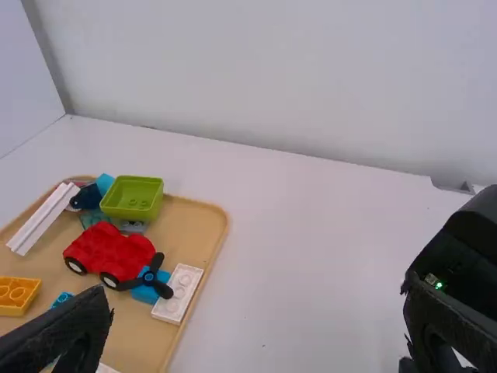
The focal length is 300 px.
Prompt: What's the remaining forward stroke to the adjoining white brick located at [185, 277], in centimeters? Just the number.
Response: 19.2

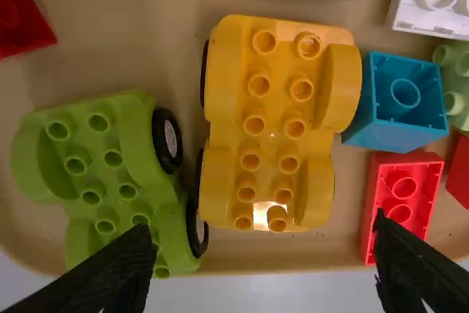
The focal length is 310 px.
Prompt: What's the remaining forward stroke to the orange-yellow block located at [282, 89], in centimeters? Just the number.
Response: 4.5

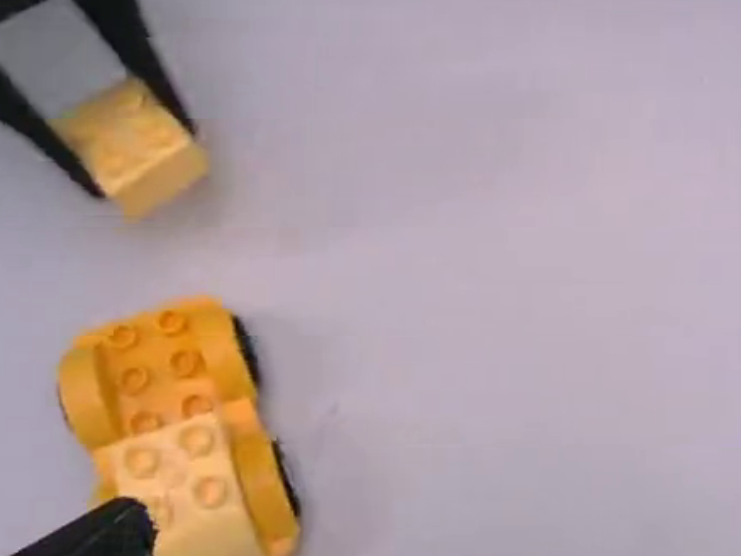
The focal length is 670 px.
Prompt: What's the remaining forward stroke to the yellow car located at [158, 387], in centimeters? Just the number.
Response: 11.2

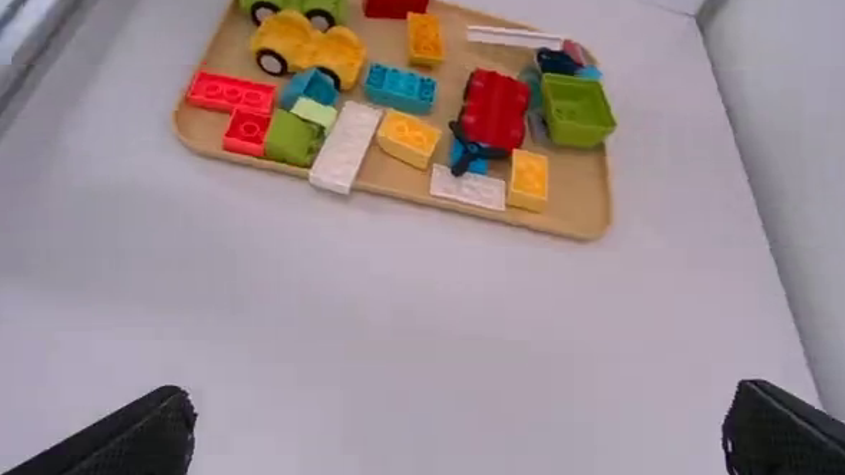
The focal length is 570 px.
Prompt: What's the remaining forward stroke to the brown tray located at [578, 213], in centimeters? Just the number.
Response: 38.6

